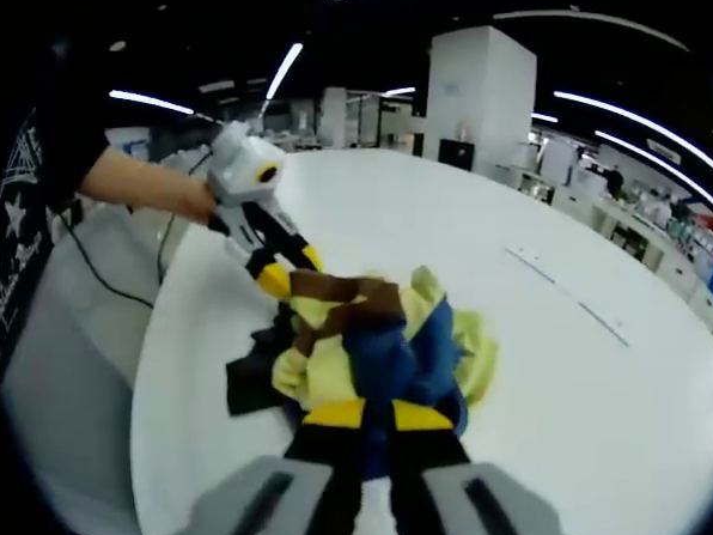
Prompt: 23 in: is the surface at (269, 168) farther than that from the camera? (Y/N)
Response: N

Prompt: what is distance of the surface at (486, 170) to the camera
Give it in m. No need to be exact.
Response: 2.43 m, roughly.

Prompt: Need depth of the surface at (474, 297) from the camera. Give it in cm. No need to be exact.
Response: Close to 29 cm.

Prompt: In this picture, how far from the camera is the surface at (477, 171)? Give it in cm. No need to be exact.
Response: I'd estimate 245 cm.

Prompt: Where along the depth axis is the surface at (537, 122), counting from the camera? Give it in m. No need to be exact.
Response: The camera is 4.23 m from the surface at (537, 122).

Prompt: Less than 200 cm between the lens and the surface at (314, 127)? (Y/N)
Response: N

